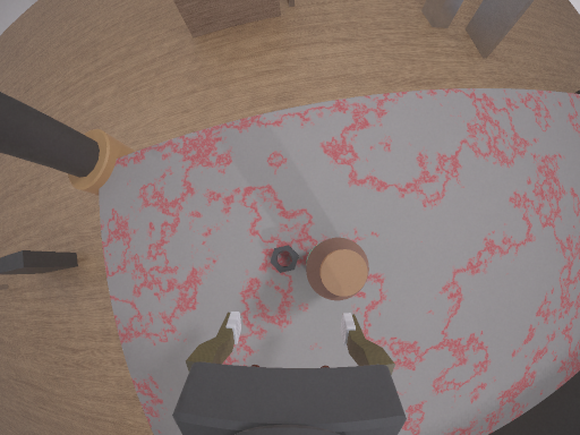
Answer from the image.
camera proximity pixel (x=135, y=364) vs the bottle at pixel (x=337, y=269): the bottle at pixel (x=337, y=269)
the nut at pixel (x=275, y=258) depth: 27 cm
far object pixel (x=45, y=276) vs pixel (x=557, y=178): pixel (x=45, y=276)
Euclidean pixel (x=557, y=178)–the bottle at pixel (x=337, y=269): 41 cm
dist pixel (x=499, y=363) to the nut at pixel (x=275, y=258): 33 cm
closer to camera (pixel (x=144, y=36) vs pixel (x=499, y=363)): pixel (x=499, y=363)
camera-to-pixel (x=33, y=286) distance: 130 cm
